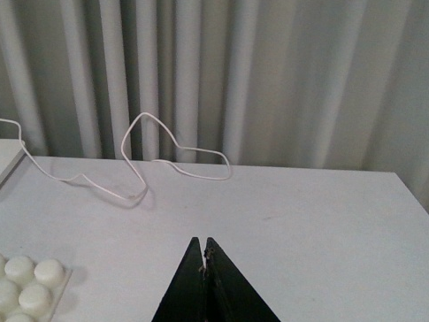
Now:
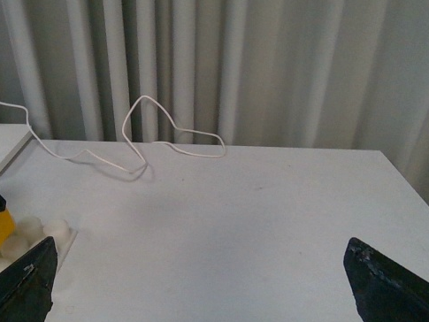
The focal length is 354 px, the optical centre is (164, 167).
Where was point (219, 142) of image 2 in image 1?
[224, 162]
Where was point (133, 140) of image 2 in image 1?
[132, 158]
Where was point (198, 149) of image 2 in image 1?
[202, 169]
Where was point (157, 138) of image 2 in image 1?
[158, 156]
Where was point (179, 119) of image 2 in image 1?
[181, 136]
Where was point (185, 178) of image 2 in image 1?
[188, 204]
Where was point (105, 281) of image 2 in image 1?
out of view
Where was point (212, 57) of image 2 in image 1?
[218, 72]
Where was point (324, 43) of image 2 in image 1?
[338, 59]
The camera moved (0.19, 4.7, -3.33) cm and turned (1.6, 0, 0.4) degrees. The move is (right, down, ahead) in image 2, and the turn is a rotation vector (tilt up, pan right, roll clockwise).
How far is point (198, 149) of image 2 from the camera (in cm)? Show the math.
Same point in image 1: (202, 169)
Lens distortion: small
With the camera's turn undone = (202, 169) rotated by (-1.6, 0, -0.4) degrees = (202, 179)
Disparity in y = 179 - 149 = 30 px
Pixels from centre = 179 - 167 = 12 px
Depth = (focal length * move down - pixels from centre * move ahead) / disparity = (354 * 4.7 - 12 * (-3.33)) / 30 = (1663.8 - (-39.96)) / 30 = 1703.76 / 30 = 56.8 cm
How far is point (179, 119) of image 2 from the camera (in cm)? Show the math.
Same point in image 1: (181, 136)
Lens distortion: small
With the camera's turn undone = (181, 136) rotated by (-1.6, 0, -0.4) degrees = (181, 146)
Disparity in y = 146 - 119 = 27 px
Pixels from centre = 146 - 167 = -21 px
Depth = (focal length * move down - pixels from centre * move ahead) / disparity = (354 * 4.7 - (-21) * (-3.33)) / 27 = (1663.8 - 69.93) / 27 = 1593.87 / 27 = 59.0 cm
